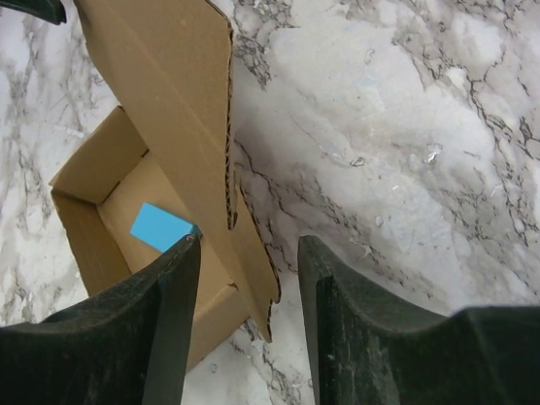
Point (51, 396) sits 5 centimeters from the camera.
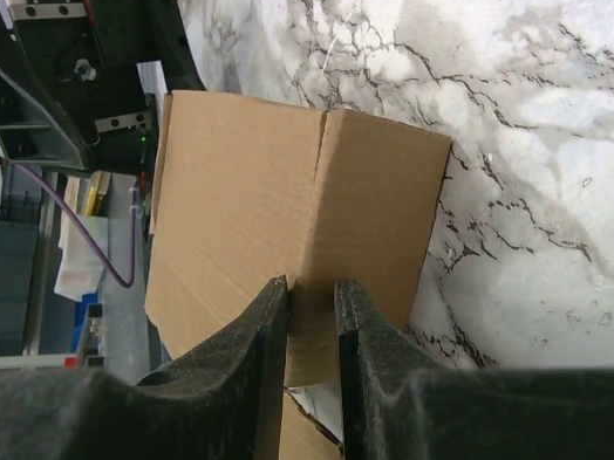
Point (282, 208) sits 15 centimeters from the camera.
